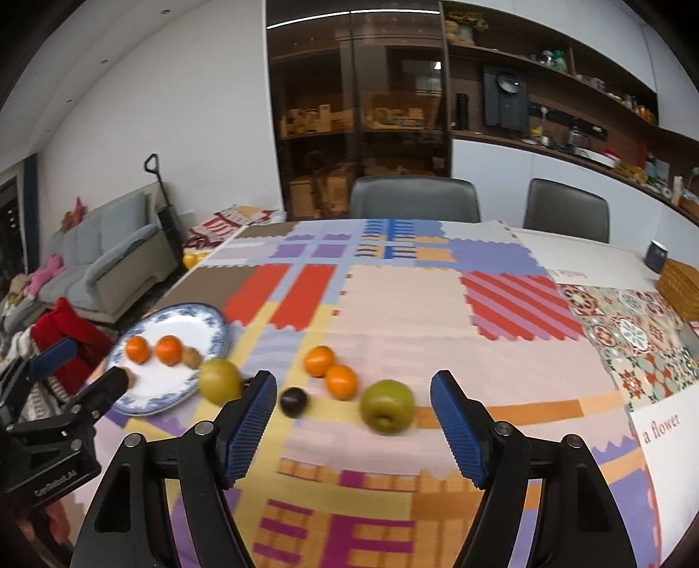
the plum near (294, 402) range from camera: 22.8cm.
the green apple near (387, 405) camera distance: 19.9cm.
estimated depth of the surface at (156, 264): 168.0cm.
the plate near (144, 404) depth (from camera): 22.3cm.
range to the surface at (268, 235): 63.8cm.
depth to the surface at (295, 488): 17.8cm.
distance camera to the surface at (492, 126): 113.4cm.
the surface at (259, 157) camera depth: 145.6cm.
